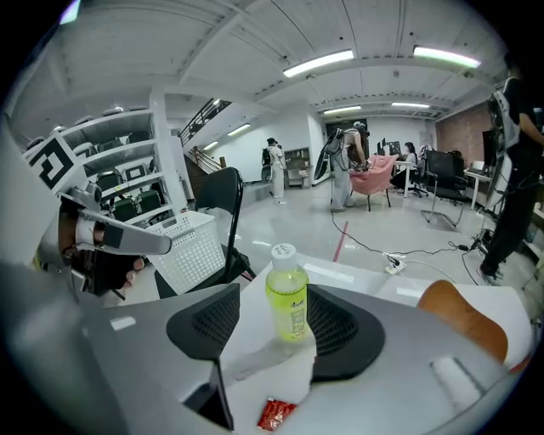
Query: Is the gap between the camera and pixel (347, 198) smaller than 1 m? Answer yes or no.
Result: no
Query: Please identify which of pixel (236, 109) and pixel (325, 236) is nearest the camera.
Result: pixel (325, 236)
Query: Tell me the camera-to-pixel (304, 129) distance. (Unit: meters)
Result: 3.45 m
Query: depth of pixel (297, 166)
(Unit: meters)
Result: 3.93 m
